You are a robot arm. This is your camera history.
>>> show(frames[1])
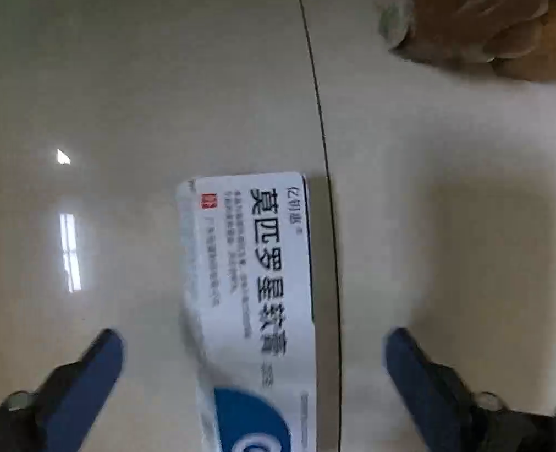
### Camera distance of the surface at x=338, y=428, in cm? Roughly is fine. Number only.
14

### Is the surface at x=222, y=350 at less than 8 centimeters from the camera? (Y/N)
N

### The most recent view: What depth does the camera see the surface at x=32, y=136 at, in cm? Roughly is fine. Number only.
13

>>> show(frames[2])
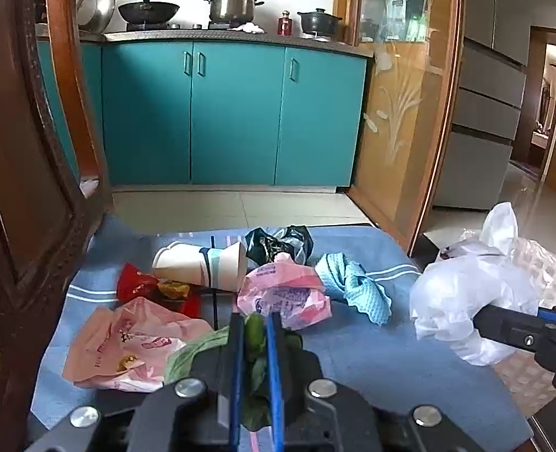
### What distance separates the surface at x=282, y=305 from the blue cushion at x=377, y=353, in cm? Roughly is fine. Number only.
10

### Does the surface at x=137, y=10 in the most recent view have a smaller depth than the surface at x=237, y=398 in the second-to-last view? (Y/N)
N

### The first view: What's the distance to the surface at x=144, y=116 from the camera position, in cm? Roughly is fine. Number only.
13

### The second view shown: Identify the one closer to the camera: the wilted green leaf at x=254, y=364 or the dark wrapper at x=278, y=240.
wilted green leaf

